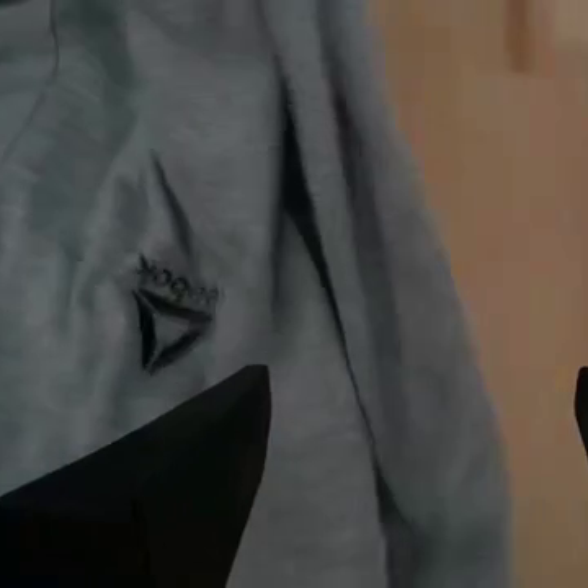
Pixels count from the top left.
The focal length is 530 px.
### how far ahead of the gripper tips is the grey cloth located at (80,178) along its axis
Approx. 12 cm.

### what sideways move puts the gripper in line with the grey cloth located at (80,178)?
Left: 13 cm.

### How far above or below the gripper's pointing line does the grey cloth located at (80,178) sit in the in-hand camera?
Up: 3 cm.

